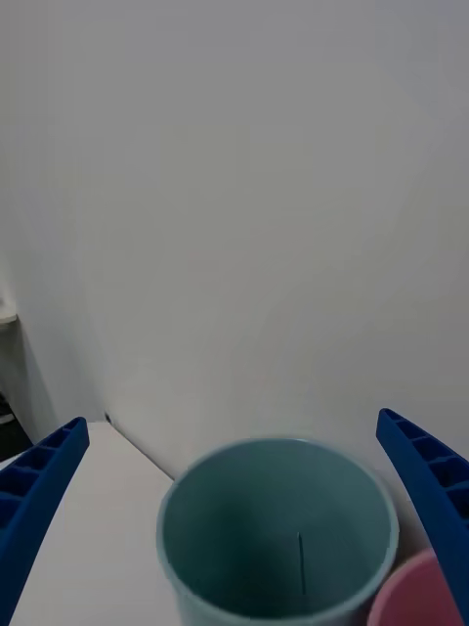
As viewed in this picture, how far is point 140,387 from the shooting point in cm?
66.6

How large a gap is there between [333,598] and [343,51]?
0.444m

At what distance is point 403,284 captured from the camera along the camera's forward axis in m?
0.252

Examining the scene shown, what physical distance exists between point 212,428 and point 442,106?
42.2 cm

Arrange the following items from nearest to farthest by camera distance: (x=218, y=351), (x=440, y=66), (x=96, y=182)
(x=440, y=66)
(x=218, y=351)
(x=96, y=182)

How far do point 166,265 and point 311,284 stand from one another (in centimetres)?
22.6

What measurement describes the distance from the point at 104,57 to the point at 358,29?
36.4 cm

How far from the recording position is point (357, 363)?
0.298 metres

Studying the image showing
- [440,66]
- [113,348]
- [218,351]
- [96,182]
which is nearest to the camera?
[440,66]

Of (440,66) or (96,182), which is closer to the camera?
(440,66)

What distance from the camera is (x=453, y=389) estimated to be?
0.244 m

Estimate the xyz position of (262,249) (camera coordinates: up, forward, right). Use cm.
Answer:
(5.9, 34.4, 2.8)

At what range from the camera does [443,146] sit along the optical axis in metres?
0.212

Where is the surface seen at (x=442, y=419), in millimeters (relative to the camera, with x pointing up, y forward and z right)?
(-69, 256, 142)

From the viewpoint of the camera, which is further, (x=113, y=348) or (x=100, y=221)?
(x=113, y=348)

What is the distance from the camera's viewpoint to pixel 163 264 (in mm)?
487

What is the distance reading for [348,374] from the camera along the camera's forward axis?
0.308 meters

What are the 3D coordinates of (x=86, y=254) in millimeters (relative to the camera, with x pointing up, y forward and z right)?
(110, 692, -260)

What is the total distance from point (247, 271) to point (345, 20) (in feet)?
0.660

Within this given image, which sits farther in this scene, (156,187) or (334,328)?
(156,187)

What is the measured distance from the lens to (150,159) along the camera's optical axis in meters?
0.444

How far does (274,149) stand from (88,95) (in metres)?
0.364

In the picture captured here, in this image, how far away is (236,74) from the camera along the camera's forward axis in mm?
312
